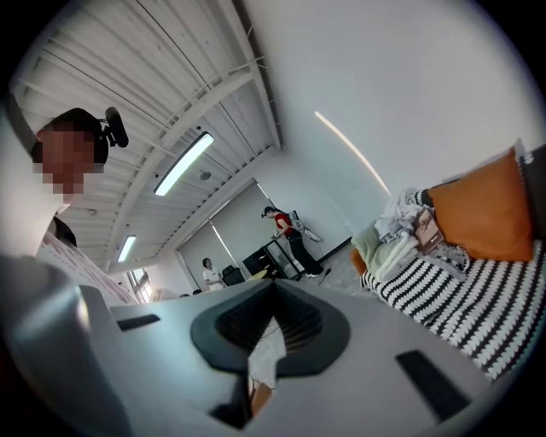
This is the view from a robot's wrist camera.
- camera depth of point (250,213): 2966 millimetres
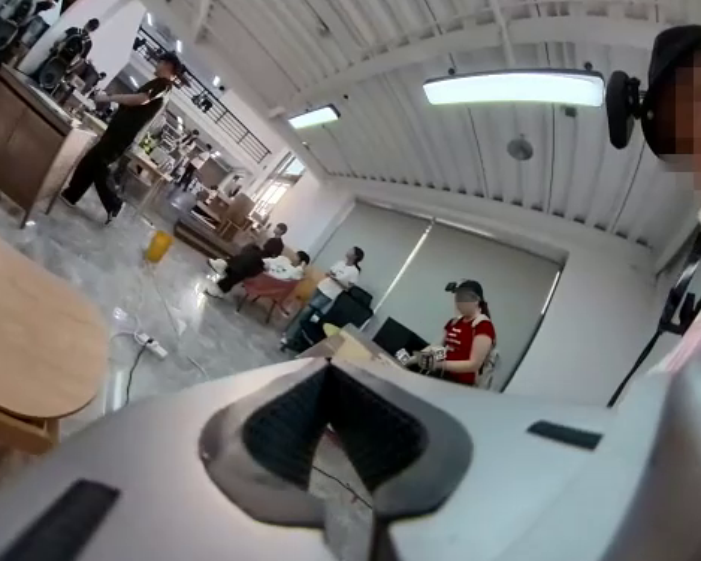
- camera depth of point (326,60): 1633 millimetres
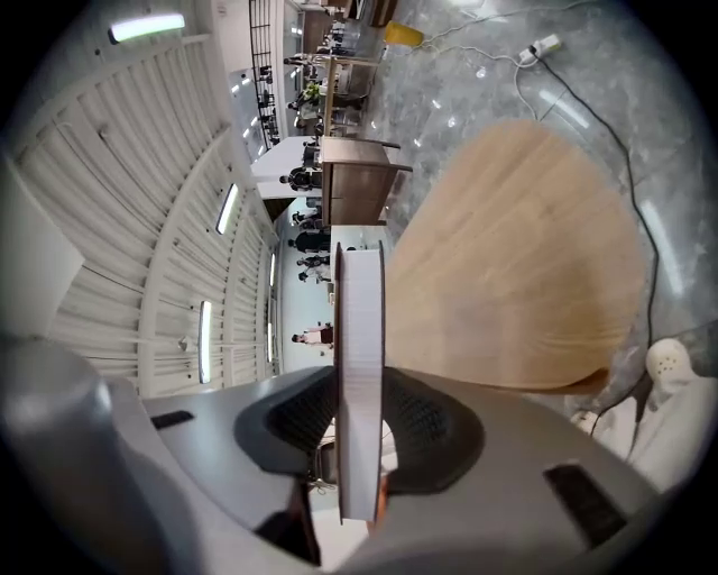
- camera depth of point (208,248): 2238 millimetres
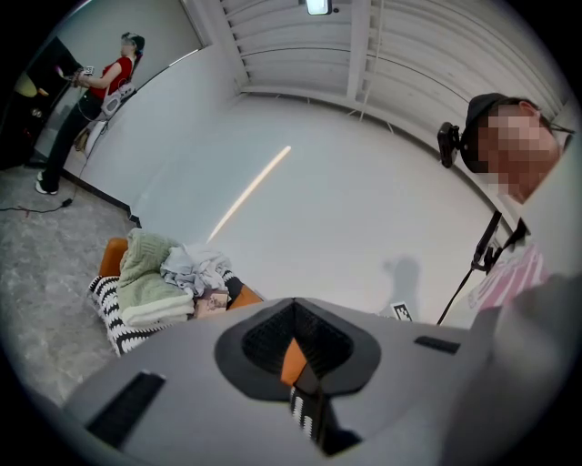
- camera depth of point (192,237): 991 millimetres
